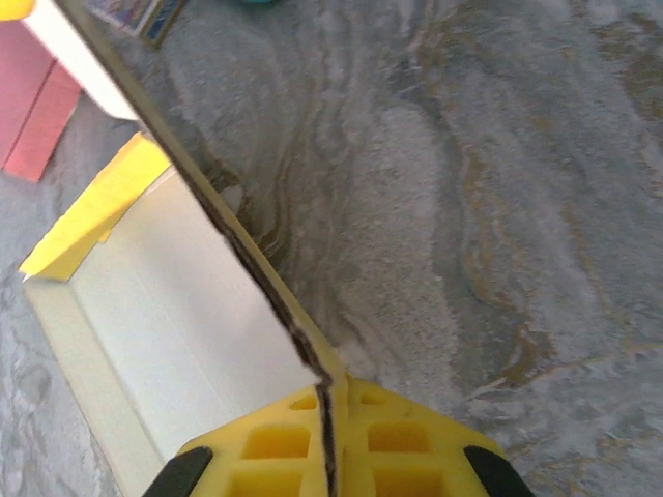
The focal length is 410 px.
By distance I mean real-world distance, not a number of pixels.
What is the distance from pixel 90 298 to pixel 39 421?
11.2 centimetres

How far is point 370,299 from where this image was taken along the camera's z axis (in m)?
0.23

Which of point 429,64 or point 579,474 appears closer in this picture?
point 579,474

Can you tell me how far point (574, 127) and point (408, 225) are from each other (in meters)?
0.10

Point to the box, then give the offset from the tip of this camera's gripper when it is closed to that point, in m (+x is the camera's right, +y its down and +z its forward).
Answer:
[177,312], offset (-0.101, 0.005, 0.167)

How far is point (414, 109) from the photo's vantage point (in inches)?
9.28

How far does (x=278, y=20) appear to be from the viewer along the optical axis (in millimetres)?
279

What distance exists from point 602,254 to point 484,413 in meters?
0.10

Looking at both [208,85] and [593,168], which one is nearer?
[593,168]

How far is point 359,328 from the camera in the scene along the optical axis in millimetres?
230

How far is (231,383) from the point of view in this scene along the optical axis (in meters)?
0.24

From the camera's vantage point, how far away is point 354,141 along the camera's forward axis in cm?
24.6

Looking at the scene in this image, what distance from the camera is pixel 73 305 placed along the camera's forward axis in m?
0.29

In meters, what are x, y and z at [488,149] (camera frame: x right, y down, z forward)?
(0.084, -0.054, 0.218)

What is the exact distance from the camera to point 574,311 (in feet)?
0.64

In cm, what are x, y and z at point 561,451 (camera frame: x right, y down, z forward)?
(10.7, 9.5, 18.8)

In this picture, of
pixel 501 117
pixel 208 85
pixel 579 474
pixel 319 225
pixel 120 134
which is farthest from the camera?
pixel 120 134

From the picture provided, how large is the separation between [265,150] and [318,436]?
0.744ft
